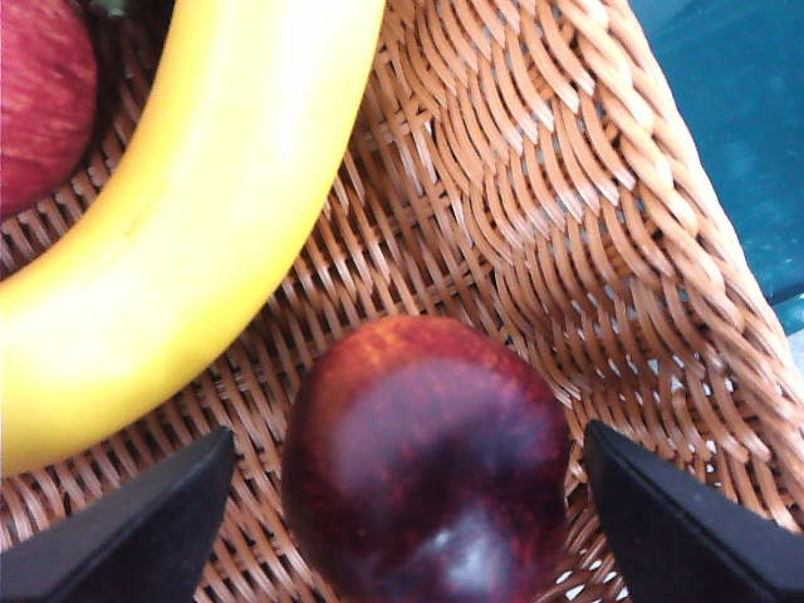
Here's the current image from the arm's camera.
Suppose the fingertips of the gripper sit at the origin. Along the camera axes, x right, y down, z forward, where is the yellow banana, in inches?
(-1.8, -1.9, -0.4)
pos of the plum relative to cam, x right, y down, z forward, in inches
(0.1, 1.1, 3.9)
